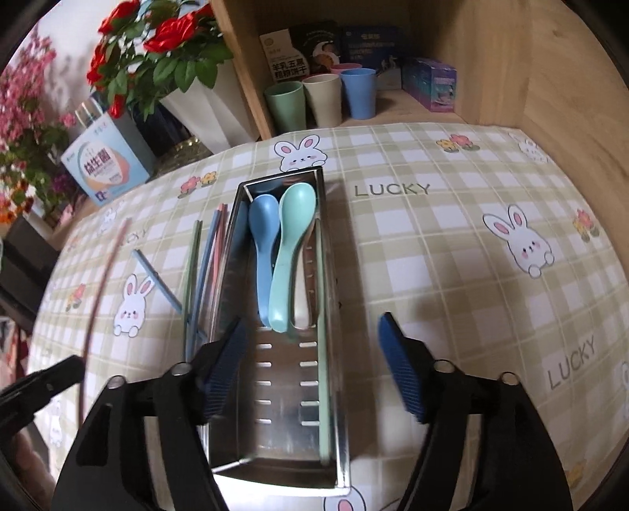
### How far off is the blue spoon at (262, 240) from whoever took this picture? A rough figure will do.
0.24 metres

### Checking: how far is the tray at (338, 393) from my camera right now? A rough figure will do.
0.12 metres

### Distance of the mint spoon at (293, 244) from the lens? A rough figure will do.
0.20 metres

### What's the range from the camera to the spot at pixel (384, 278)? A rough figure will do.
0.20 metres

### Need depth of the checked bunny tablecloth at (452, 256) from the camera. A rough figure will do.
0.20 metres

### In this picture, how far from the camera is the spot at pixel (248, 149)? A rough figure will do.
0.37 metres

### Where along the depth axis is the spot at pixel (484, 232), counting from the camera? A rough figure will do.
0.20 metres

